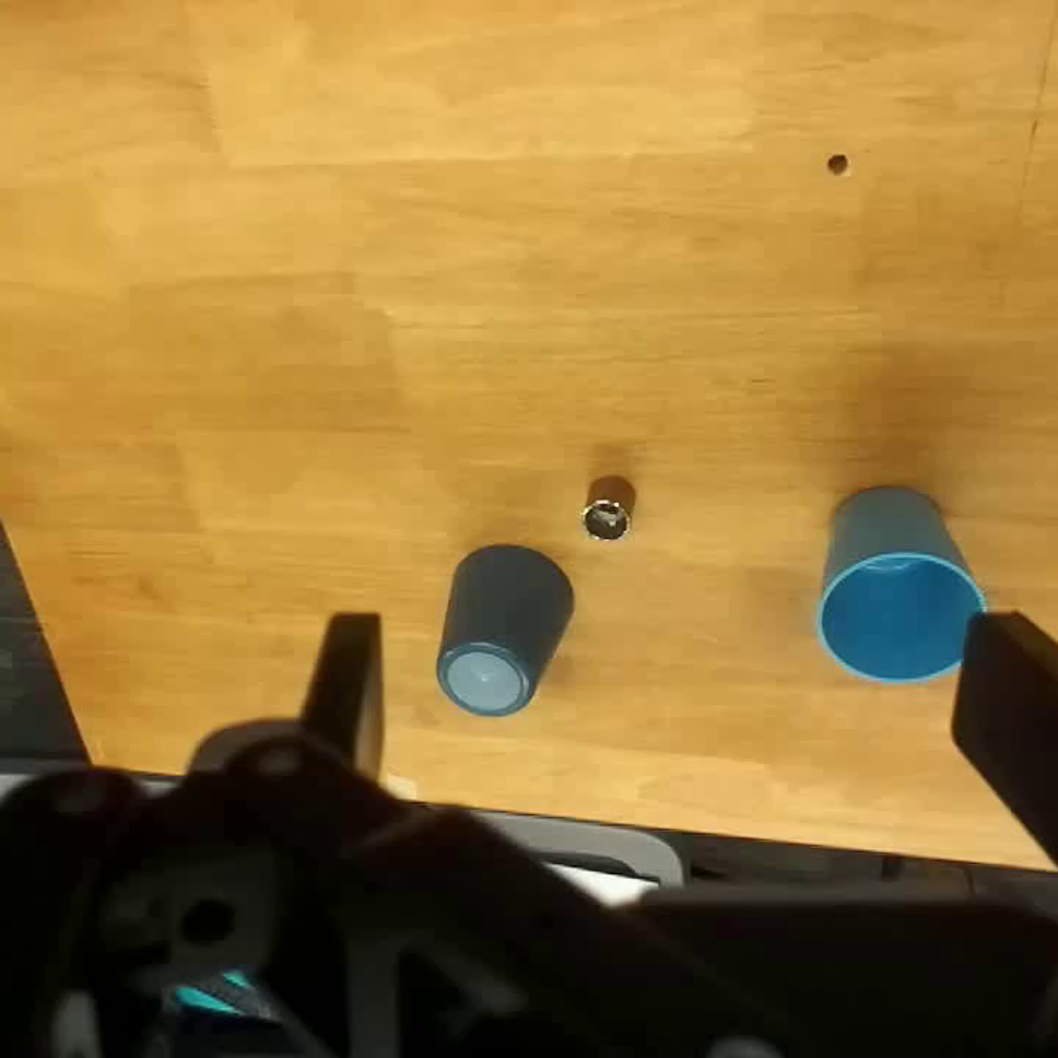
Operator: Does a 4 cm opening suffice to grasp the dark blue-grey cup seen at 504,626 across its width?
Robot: no
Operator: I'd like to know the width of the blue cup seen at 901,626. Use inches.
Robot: 2.9 in
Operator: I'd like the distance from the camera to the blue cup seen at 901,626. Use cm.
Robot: 53.8 cm
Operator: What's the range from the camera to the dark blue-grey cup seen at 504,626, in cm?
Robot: 58.7 cm
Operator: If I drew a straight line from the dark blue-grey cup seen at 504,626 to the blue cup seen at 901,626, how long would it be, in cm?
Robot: 20.3 cm
